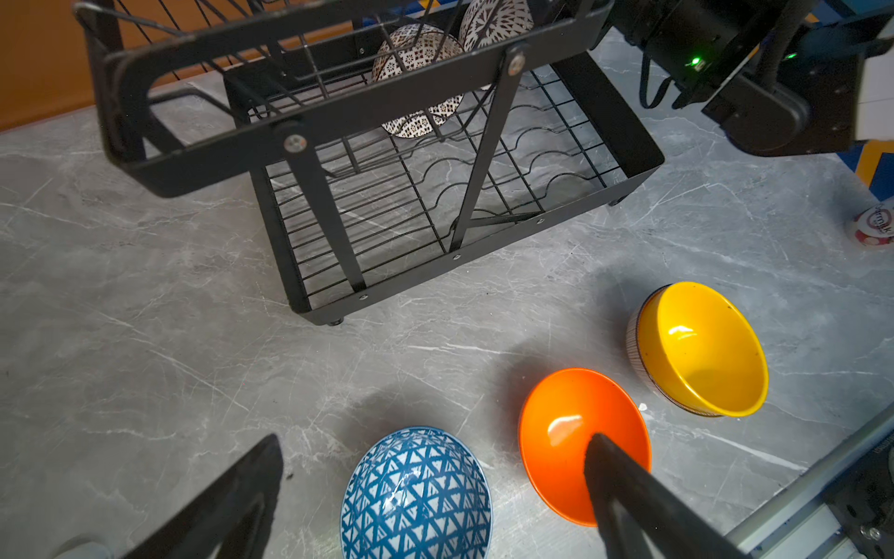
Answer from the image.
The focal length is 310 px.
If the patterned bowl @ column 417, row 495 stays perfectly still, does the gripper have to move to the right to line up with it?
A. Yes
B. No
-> B
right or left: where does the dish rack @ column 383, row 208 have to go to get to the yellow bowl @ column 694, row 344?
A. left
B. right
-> B
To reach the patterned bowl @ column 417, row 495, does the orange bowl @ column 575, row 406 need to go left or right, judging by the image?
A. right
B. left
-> B
